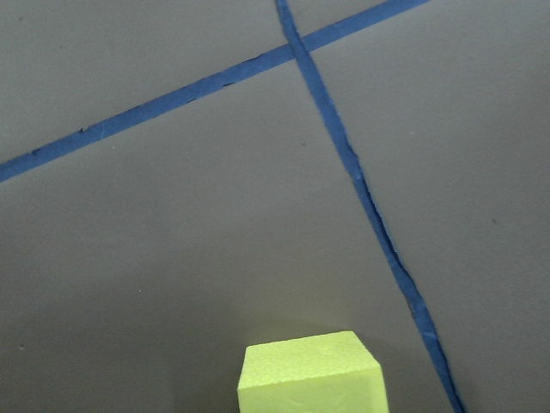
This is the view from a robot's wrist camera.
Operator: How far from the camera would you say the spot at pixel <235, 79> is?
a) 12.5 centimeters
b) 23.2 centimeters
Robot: b) 23.2 centimeters
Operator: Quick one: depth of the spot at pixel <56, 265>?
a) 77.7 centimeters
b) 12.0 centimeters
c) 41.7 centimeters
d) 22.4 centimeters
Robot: d) 22.4 centimeters
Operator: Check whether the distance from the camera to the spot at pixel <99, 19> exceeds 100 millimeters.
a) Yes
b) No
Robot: a) Yes
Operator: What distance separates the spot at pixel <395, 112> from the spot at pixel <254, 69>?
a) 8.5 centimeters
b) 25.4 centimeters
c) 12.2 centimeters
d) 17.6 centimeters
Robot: a) 8.5 centimeters
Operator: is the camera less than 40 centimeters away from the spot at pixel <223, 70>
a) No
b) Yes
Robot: b) Yes
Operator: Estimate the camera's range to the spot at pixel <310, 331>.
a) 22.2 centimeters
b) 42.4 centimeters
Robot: a) 22.2 centimeters
